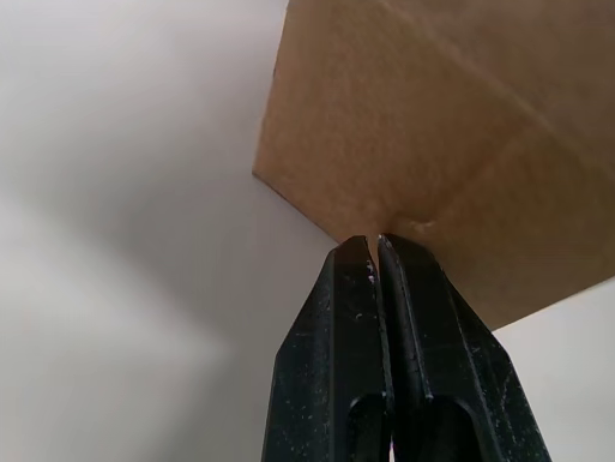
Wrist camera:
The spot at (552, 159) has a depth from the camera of 6.1 cm.
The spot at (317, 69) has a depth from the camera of 7.5 cm.
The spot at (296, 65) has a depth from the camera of 7.8 cm.
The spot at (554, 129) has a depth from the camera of 5.8 cm.
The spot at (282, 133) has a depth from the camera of 9.6 cm.
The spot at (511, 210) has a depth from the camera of 7.2 cm.
